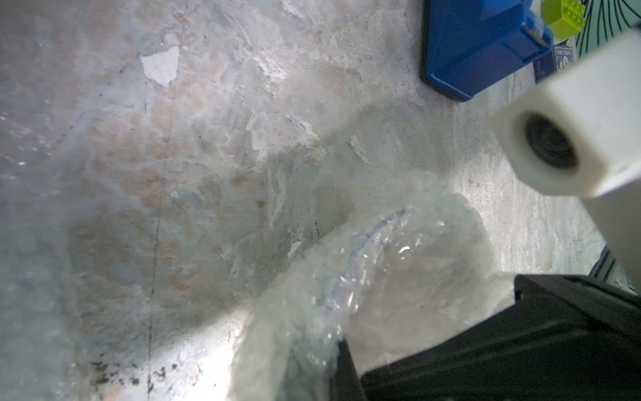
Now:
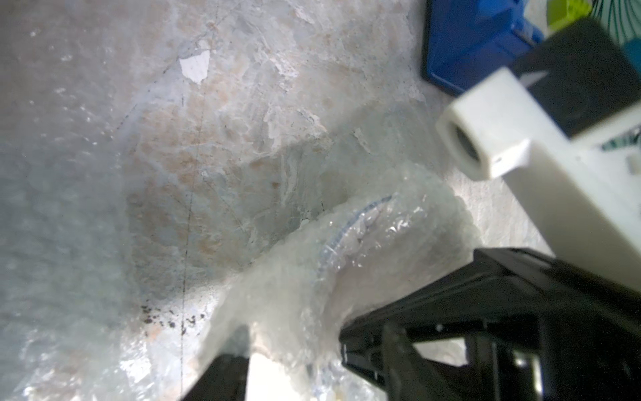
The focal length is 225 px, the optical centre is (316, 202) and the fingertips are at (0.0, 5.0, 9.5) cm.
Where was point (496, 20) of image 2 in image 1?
[504, 18]
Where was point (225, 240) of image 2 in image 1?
[202, 272]
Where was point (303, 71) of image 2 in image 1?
[291, 72]
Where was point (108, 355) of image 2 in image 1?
out of view
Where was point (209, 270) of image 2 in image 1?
[182, 310]
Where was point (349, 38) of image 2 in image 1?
[342, 35]
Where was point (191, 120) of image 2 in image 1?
[156, 130]
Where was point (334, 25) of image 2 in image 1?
[326, 20]
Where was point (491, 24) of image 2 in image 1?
[498, 22]
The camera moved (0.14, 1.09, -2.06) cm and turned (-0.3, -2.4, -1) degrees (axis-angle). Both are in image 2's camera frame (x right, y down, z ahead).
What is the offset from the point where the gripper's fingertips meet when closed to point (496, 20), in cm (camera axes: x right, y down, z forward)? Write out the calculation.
Same point in image 1: (504, 18)
Lens distortion: small
Corrected for the turn = (504, 18) rotated by (0.3, 2.4, 1) degrees = (525, 13)
Parallax in x = 525 - 496 = 29 px
Pixels from centre = 525 - 316 = 209 px
Depth = (focal length * move right - pixels from centre * move ahead) / parallax = (225 * 0.14 - 209 * (-2.06)) / 29 = (31.5 - (-430.54)) / 29 = 462.04 / 29 = 15.9 cm
Right of the camera: about 12.8 cm
Down from the camera: about -12.1 cm
Offset = (right, down, depth) - fingertips = (12.8, -12.1, 15.9) - (0.0, 5.0, 9.5) = (12.8, -17.1, 6.4) cm
Would the fingertips close on that exact spot? no
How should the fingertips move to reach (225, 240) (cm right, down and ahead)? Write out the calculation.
Same point in image 1: (202, 272)
Lens distortion: small
Corrected for the turn = (202, 272) rotated by (0.3, 2.4, 1) degrees = (213, 267)
Parallax in y = 267 - 240 = 27 px
Pixels from centre = 267 - 202 = 65 px
Depth = (focal length * move down - pixels from centre * move ahead) / parallax = (225 * 1.09 - 65 * (-2.06)) / 27 = (245.25 - (-133.9)) / 27 = 379.15 / 27 = 14.0 cm
Right of the camera: about -5.7 cm
Down from the camera: about 2.2 cm
Offset = (right, down, depth) - fingertips = (-5.7, 2.2, 14.0) - (0.0, 5.0, 9.5) = (-5.7, -2.8, 4.5) cm
Would the fingertips close on that exact spot? no
